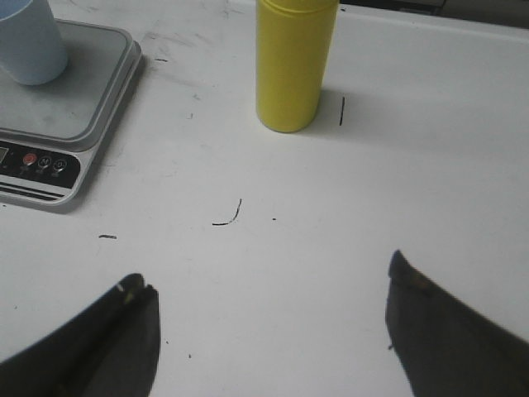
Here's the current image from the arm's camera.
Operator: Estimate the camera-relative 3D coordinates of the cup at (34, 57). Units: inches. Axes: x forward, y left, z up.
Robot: (14.0, 7.8, 4.5)
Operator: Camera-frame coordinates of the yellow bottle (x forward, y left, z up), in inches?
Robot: (11.8, -0.9, 4.6)
